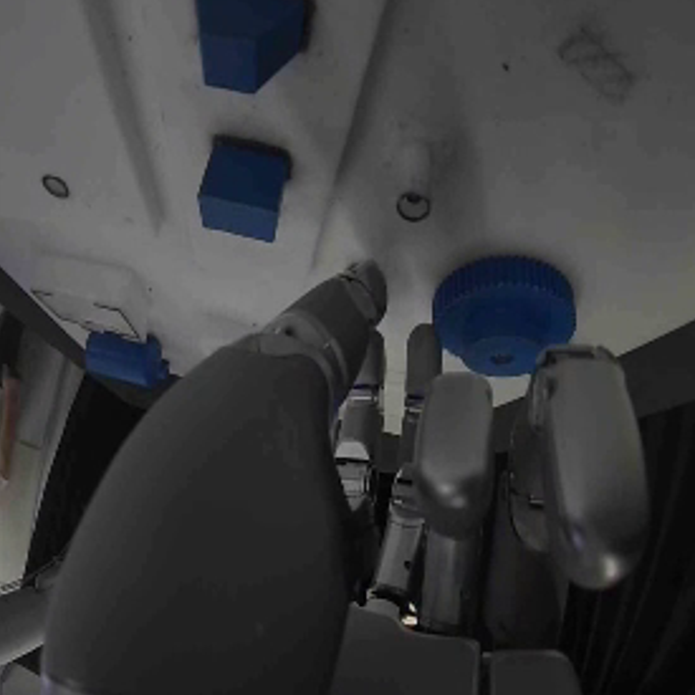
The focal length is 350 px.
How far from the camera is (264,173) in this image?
0.288 ft

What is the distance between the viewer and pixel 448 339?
5.71 inches

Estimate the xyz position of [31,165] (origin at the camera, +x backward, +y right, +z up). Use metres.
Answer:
(-0.089, -0.115, 0.061)

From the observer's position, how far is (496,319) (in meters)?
0.126

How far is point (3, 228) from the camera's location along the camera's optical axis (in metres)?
0.133

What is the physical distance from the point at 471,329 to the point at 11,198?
20.4cm

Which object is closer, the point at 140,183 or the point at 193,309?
the point at 140,183

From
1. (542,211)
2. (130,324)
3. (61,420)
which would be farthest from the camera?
(61,420)

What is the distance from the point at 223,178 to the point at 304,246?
0.140 feet

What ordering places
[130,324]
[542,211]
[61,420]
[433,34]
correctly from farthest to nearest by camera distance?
[61,420] → [130,324] → [542,211] → [433,34]

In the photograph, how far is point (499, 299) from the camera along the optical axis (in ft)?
0.403

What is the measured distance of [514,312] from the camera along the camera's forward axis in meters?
0.124

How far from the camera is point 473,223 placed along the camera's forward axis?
111 mm

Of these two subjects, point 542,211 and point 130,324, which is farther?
point 130,324

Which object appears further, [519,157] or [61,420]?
[61,420]

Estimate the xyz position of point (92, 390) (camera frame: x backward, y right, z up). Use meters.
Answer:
(-1.243, -1.129, -0.124)

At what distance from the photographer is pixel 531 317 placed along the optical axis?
0.125 m

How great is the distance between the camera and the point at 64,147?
0.085 metres

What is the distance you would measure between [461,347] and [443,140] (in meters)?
0.075

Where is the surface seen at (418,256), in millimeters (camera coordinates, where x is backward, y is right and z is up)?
(-130, 27, 28)

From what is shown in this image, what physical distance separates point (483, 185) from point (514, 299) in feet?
0.126

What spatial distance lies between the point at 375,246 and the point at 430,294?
0.033m
